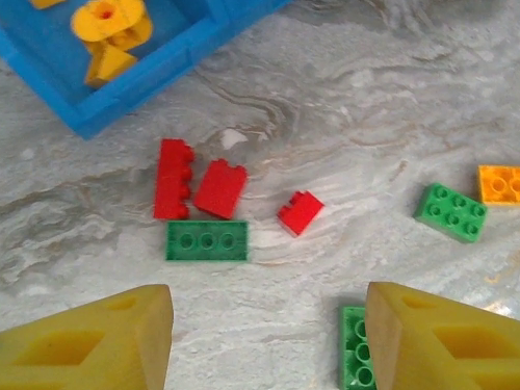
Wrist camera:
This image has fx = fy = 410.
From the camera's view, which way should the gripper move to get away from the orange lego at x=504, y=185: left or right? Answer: left
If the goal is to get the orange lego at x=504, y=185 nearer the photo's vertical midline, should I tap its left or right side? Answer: right
